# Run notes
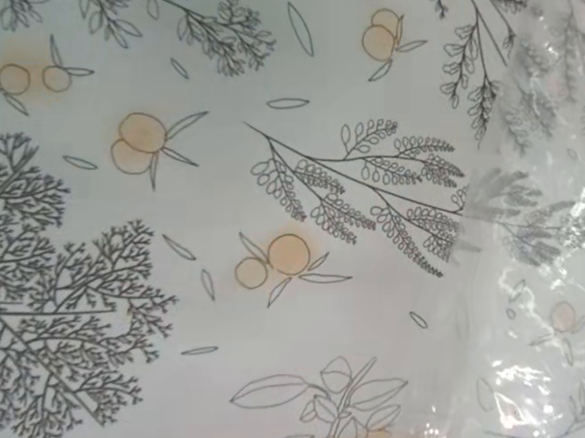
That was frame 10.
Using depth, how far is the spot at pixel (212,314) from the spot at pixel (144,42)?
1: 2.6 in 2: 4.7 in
1
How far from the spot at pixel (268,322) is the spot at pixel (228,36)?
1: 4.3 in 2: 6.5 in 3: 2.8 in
3
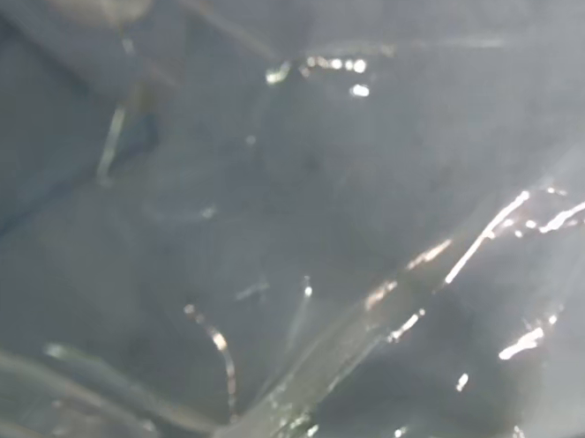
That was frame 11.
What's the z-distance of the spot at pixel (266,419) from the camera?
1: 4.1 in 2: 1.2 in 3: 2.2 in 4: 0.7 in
1
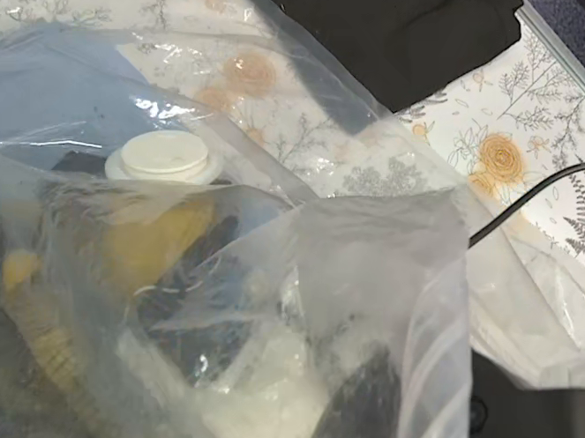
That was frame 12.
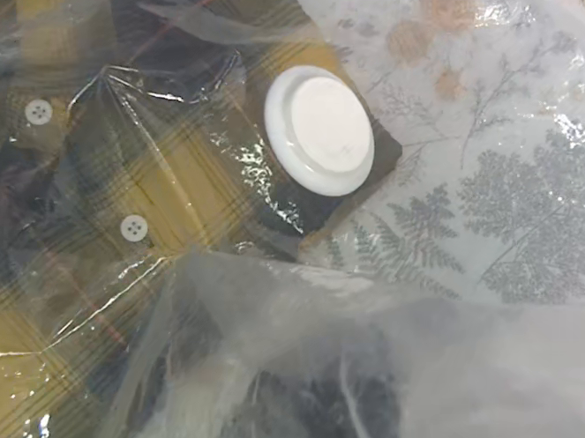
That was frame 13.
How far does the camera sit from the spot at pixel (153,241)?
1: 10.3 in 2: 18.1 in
1
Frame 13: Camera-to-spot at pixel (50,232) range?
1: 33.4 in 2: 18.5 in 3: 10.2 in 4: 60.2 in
3
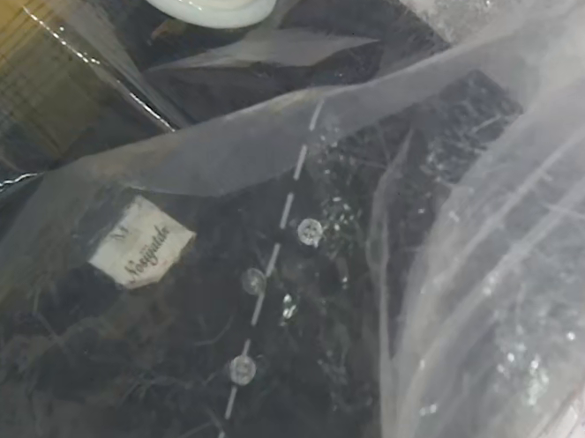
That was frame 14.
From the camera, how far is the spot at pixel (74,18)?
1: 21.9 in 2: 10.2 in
2
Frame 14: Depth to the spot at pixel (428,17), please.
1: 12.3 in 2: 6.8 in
1
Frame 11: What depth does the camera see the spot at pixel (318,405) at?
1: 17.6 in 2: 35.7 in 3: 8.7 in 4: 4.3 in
4
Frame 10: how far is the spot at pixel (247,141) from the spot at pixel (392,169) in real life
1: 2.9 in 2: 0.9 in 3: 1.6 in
3
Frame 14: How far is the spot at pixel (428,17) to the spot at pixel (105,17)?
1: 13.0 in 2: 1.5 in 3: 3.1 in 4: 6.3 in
4
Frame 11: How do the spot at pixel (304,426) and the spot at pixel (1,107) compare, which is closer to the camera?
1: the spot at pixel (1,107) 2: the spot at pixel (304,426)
1
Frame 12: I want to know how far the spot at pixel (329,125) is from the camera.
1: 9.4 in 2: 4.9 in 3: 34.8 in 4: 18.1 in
4
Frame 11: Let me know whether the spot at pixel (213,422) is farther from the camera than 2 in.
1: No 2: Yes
2
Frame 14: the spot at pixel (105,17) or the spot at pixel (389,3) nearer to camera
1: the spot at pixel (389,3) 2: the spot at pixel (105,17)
2
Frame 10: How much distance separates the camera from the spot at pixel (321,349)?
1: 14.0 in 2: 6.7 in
2
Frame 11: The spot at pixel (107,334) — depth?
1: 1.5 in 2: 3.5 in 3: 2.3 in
2
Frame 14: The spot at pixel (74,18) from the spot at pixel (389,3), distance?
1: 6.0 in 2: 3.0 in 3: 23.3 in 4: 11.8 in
1
